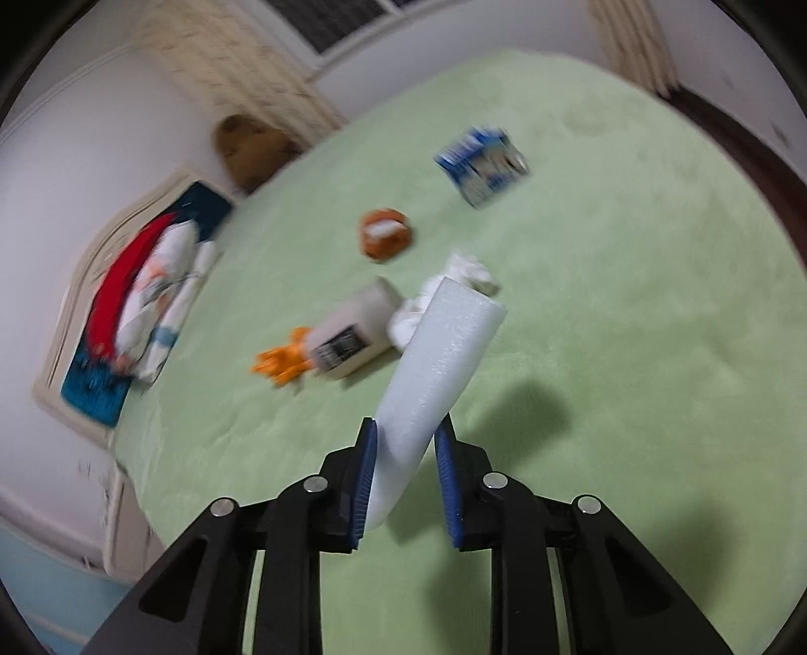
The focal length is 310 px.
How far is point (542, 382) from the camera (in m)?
0.15
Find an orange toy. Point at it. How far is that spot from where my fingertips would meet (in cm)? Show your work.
Where the fingertips would meet: pixel (408, 434), depth ≈ 12.9 cm
Orange toy: pixel (280, 361), depth ≈ 27.4 cm
Forward = object depth - fingertip depth = 27.4 - 12.9 = 14.5 cm
Right of the fingertips ≈ -11.8 cm
Down from the fingertips ≈ -2.5 cm
Straight-line distance = sqrt(forward^2 + right^2 + down^2) = sqrt(14.5^2 + (-11.8)^2 + (-2.5)^2) = 18.9 cm
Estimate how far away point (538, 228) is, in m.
0.21
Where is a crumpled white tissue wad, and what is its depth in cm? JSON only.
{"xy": [467, 270], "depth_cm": 19.6}
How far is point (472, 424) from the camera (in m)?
0.16
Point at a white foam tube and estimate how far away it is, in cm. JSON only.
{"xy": [439, 363], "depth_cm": 10.2}
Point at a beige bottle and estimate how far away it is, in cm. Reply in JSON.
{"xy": [353, 330], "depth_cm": 21.0}
